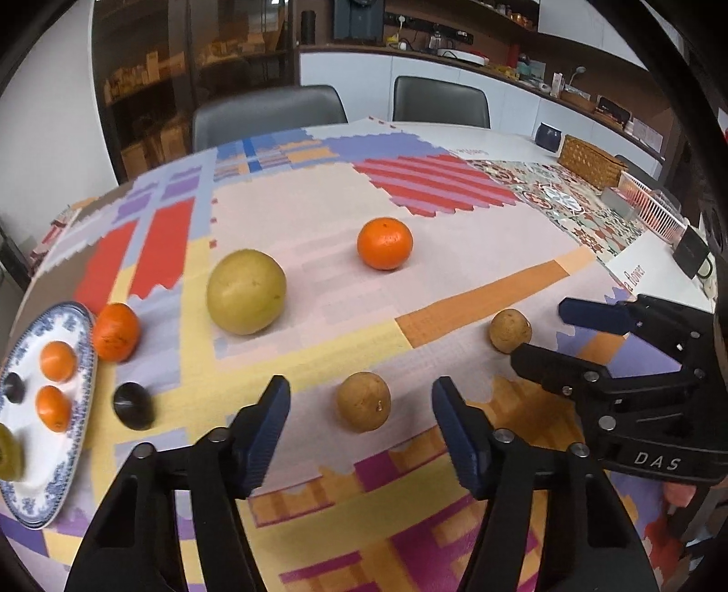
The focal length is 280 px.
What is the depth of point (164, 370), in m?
0.142
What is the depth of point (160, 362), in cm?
14.5
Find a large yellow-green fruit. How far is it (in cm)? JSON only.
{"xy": [246, 292], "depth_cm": 13.7}
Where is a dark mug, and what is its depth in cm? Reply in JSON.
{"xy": [549, 137], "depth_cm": 61.1}
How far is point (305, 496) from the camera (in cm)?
10.6
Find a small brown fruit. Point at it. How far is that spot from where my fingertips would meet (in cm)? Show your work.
Where the fingertips would meet: pixel (360, 382), depth ≈ 13.1 cm
Small brown fruit: pixel (363, 401), depth ≈ 11.7 cm
Ahead = object depth - fingertip depth = 11.7 - 13.1 = -1.4 cm
Right of the fingertips ≈ 0.1 cm
Down from the fingertips ≈ 0.5 cm
Straight-line distance = √(ahead² + right² + down²) = √((-1.4)² + 0.1² + 0.5²) = 1.5 cm
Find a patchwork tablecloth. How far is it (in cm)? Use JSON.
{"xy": [319, 219], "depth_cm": 25.0}
